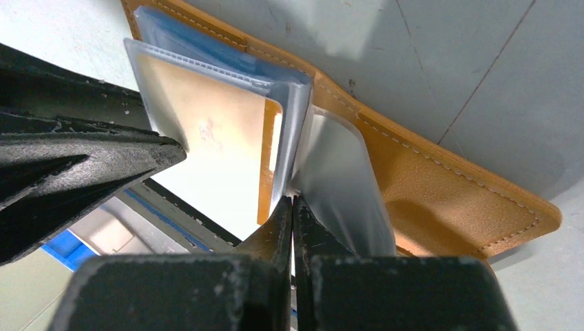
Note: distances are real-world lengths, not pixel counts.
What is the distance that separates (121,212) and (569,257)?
0.529m

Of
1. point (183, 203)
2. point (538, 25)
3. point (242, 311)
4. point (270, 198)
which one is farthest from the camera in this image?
point (183, 203)

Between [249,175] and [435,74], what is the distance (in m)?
0.084

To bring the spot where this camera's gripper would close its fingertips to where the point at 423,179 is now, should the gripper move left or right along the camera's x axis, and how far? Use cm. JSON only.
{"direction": "right", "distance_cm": 4.1}

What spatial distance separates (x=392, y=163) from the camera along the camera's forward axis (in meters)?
0.094

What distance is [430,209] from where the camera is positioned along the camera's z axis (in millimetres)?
98

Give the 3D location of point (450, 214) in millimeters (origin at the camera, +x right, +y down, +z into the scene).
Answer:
(50, 15, 95)

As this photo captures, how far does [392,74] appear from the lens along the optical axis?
0.081 meters

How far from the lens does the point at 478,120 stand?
0.076 m

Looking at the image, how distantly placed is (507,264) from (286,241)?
0.080 metres

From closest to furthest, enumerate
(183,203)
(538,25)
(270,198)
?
(538,25) → (270,198) → (183,203)

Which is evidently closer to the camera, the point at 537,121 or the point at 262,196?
the point at 537,121

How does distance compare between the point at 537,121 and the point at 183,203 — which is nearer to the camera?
the point at 537,121

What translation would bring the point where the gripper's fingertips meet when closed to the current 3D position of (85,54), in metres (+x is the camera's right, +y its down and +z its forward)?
(-0.125, -0.084, 0.026)

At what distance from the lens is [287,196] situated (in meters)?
0.135

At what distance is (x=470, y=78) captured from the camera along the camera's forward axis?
0.231ft

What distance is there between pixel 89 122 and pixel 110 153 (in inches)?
0.53

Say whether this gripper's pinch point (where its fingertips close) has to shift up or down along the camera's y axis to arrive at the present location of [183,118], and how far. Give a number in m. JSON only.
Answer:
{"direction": "up", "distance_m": 0.036}

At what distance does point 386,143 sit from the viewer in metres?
0.091

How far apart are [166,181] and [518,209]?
0.241 metres

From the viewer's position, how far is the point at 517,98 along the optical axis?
0.223ft

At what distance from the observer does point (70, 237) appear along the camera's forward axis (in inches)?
24.11

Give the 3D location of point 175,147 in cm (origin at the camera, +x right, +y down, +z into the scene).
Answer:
(-5.0, -0.8, 12.5)

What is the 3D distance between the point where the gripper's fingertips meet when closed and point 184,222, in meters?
0.193

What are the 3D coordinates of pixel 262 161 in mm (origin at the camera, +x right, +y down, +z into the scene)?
(-13, -2, 119)

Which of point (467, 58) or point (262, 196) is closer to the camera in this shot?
point (467, 58)

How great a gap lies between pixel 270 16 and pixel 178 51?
1.37 inches
